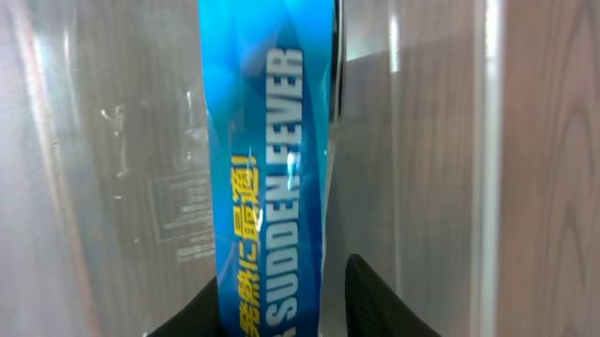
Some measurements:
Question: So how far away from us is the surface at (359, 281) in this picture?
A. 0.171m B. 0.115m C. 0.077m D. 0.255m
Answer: C

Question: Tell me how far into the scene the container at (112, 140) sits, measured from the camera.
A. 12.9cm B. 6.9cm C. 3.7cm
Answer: A

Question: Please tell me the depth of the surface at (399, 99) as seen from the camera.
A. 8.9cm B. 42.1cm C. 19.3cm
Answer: C

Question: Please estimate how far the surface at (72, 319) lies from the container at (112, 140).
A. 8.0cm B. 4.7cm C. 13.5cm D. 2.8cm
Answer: A

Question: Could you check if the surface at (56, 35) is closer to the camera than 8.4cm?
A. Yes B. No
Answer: B

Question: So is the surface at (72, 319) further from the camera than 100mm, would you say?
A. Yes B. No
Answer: A

